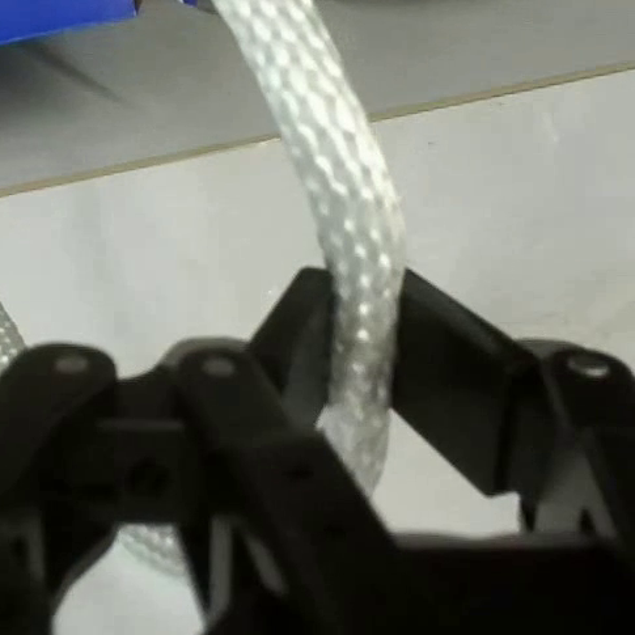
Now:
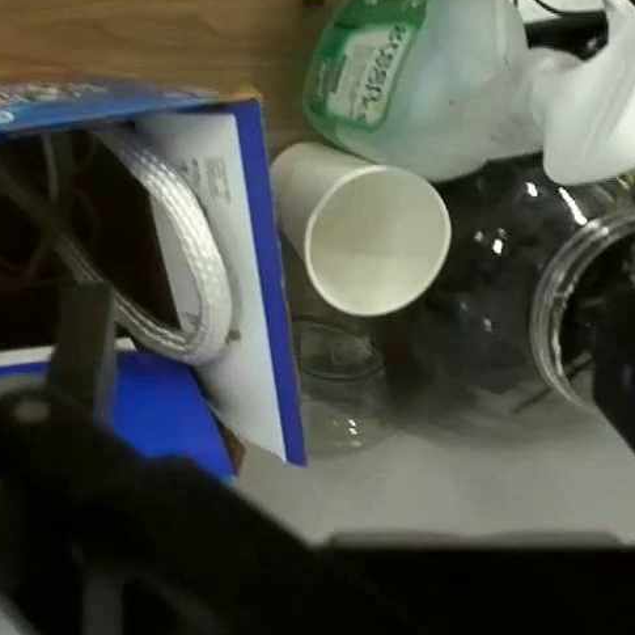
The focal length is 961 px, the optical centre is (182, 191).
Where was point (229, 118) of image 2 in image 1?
out of view
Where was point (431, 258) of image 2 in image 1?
out of view
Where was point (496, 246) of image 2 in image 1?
out of view
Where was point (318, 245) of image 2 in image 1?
out of view
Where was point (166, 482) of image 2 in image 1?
on the gripper
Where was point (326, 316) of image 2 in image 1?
out of view
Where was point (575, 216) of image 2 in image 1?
out of view
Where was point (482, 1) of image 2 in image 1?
out of view
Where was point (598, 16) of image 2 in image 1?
out of view
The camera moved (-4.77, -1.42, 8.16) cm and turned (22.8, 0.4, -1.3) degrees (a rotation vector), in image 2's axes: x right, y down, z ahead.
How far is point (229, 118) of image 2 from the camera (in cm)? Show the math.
Match in image 1: out of view, so can't triangulate
Depth ≈ 38.1 cm
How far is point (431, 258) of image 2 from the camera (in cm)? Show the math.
Match in image 1: out of view, so can't triangulate
Depth ≈ 56.2 cm
